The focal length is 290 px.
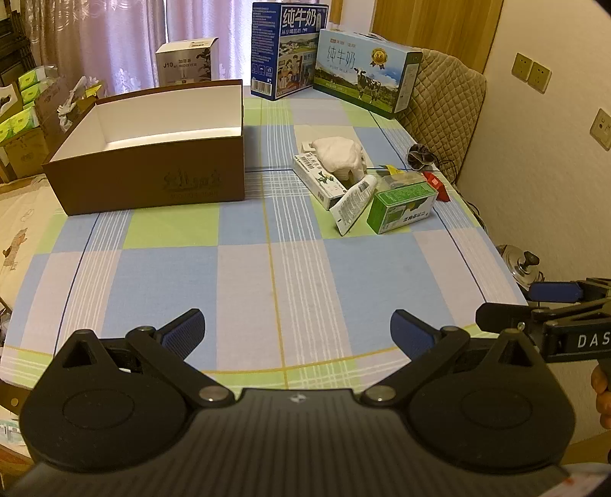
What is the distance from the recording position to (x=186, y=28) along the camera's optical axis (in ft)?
3.88

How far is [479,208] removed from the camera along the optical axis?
977 mm

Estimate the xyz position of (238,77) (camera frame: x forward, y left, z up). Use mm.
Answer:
(1496, 370, 1001)

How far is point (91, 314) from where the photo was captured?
0.28 metres

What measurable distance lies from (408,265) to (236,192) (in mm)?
279

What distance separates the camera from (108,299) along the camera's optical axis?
304 millimetres

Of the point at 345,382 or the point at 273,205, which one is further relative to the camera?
the point at 273,205

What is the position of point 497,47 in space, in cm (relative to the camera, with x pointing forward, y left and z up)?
(68.3, -74.6, 73.5)

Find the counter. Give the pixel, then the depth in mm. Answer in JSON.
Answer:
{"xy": [267, 275], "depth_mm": 357}

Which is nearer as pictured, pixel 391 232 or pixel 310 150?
pixel 391 232

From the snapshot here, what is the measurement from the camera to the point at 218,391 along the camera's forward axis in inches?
2.39

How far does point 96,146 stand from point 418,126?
0.99 m

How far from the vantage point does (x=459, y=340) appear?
8.0 centimetres

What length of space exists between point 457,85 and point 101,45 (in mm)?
1878

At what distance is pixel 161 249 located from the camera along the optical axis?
0.37m

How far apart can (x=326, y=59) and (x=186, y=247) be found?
0.68 meters

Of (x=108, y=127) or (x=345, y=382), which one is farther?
(x=108, y=127)

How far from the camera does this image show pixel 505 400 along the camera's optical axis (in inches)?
1.83
